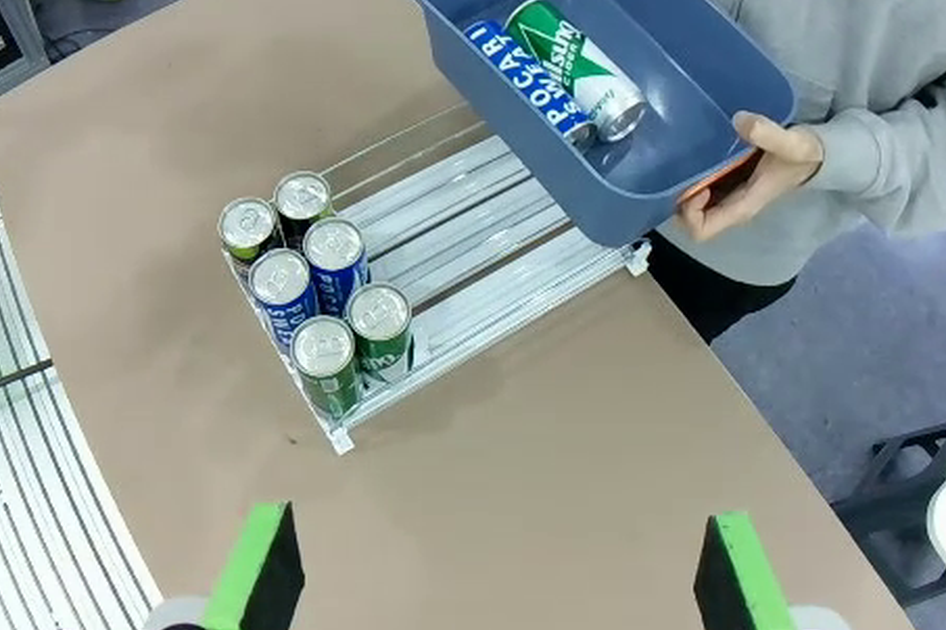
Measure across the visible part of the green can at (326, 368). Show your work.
Physical size ~ 4.7 cm
Opposite edges: (297, 373), (355, 365)
Size in the image = sqrt((355 - 297)**2 + (373 - 365)**2) = 59 px
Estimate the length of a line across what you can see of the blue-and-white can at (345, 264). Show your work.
Physical size ~ 4.8 cm
Opposite edges: (312, 274), (366, 259)
Size in the image = sqrt((366 - 312)**2 + (274 - 259)**2) = 56 px
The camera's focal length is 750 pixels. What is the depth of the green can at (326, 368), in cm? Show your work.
Depth = focal length * physical size / size in the image = 750 * 4.7 / 59 = 59.7 cm
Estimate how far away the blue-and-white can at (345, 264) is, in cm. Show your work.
Depth = focal length * physical size / size in the image = 750 * 4.8 / 56 = 64.3 cm
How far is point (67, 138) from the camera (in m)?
0.817
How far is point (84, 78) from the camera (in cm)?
85.7
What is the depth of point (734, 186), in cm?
56.1
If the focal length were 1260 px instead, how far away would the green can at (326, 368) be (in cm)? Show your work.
Depth = focal length * physical size / size in the image = 1260 * 4.7 / 59 = 100.4 cm
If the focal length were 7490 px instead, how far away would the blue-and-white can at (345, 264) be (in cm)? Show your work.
Depth = focal length * physical size / size in the image = 7490 * 4.8 / 56 = 642.0 cm
